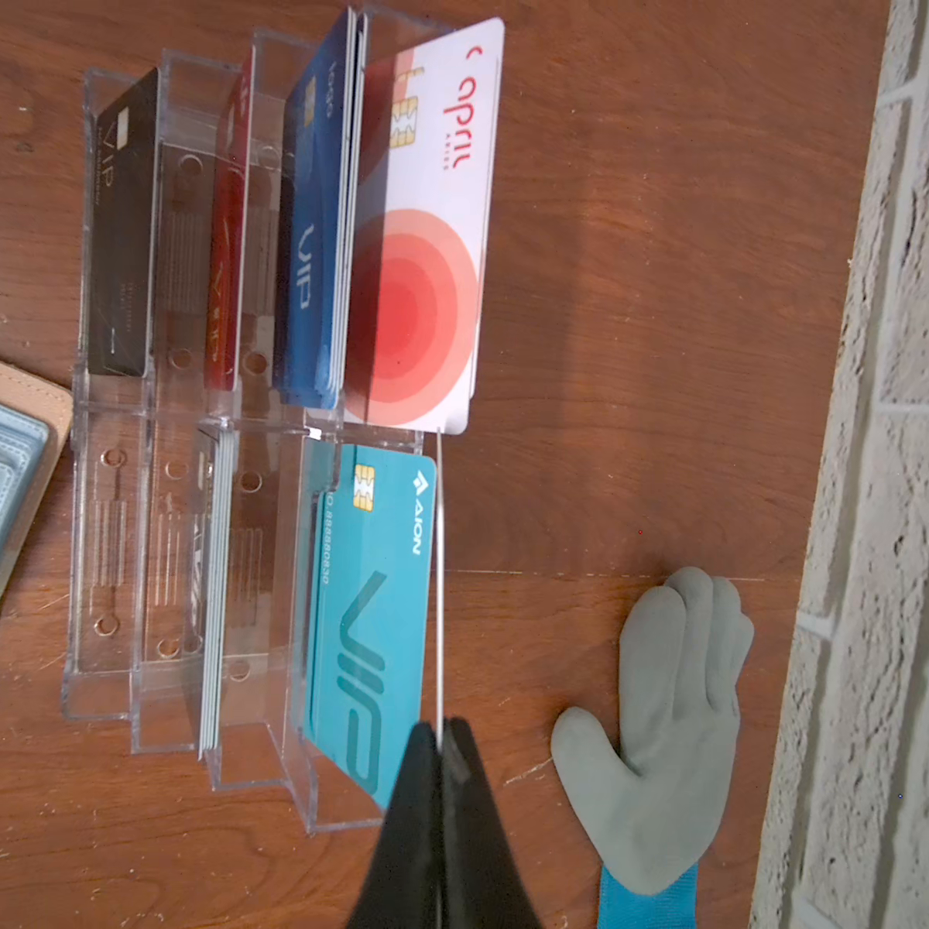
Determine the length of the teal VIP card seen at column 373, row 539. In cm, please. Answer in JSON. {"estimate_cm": 9.0}
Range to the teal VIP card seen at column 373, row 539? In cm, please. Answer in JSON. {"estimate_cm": 14.5}
